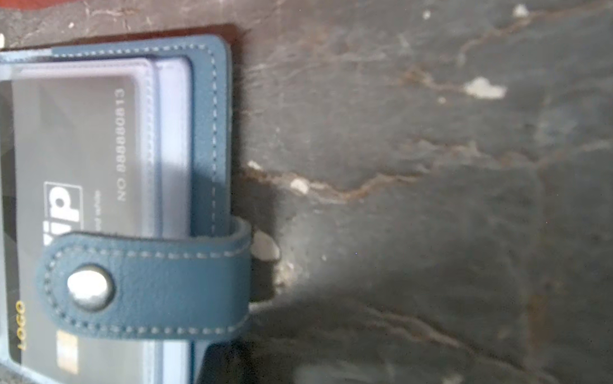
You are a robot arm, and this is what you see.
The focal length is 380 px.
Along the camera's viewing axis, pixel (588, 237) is 7.9 cm out.
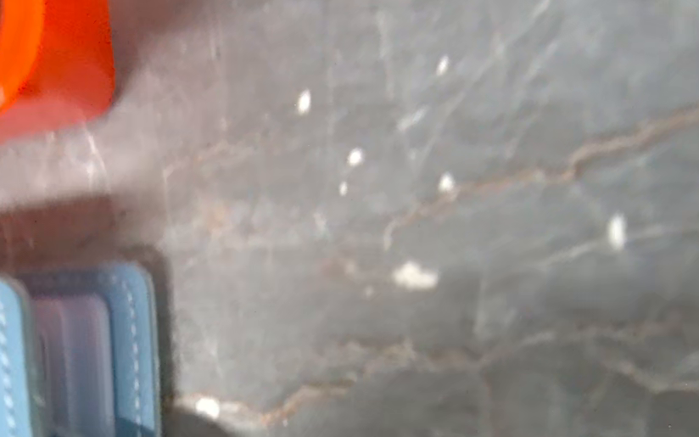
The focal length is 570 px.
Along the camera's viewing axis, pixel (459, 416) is 9.3 cm out.
